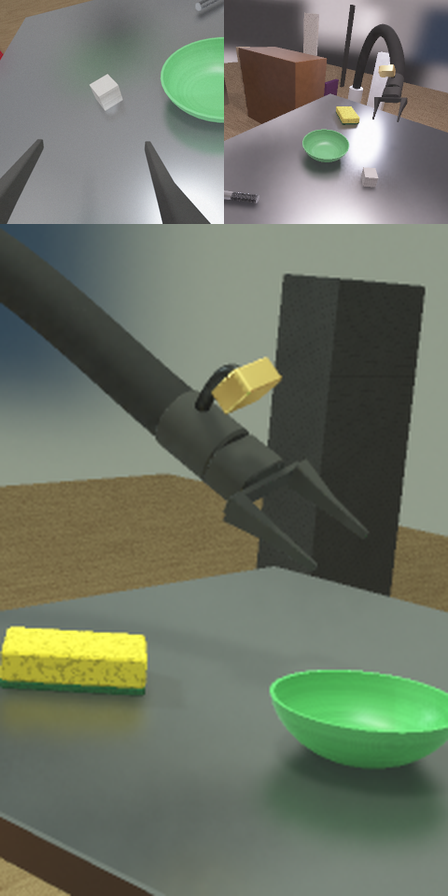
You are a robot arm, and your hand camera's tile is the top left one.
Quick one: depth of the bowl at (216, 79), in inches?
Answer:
11
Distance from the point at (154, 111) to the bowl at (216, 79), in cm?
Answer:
10
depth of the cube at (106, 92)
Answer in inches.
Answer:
11
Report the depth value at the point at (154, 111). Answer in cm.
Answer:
29
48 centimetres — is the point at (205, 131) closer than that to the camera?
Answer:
Yep.
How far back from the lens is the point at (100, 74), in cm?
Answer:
37
